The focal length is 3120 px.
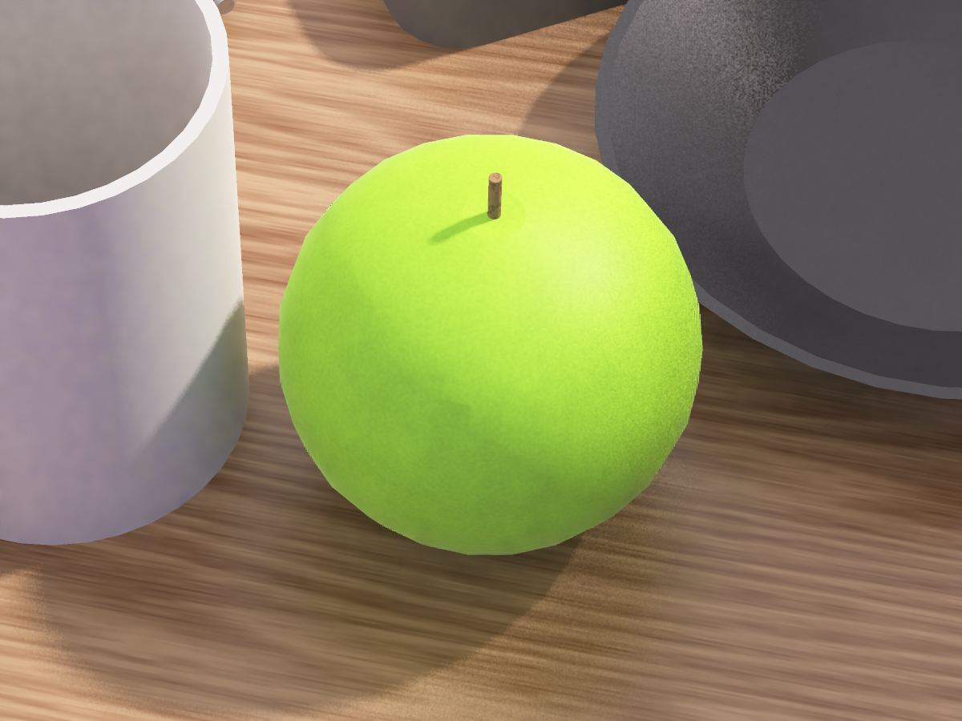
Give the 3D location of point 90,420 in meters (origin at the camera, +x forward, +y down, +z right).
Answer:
(0.597, 0.012, -0.075)

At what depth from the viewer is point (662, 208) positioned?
0.661m

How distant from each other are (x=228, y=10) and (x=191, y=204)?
152 mm

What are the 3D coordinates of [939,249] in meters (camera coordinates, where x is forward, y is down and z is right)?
(0.674, -0.024, 0.099)

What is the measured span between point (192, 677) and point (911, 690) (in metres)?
0.140

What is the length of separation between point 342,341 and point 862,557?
121 millimetres

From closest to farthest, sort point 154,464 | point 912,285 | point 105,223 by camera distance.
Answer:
point 105,223 → point 154,464 → point 912,285

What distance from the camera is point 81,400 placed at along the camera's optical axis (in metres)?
0.591

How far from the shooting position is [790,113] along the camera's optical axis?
2.291ft

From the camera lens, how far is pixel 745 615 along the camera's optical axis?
2.027ft

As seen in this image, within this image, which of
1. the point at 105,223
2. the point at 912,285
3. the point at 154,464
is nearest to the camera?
the point at 105,223

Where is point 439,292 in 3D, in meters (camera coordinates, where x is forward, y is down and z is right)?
(0.573, -0.012, -0.008)

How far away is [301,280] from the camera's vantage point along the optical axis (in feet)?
1.953

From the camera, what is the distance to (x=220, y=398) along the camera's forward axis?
62.3 cm

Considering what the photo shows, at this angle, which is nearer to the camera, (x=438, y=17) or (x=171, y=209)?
(x=171, y=209)

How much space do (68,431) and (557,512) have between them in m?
0.095

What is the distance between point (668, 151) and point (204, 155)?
0.142 meters

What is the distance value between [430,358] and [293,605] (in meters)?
0.072

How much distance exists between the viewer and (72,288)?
56.6 centimetres

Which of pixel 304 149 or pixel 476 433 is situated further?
pixel 304 149

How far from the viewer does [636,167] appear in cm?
66.5

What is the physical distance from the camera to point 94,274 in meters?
0.565
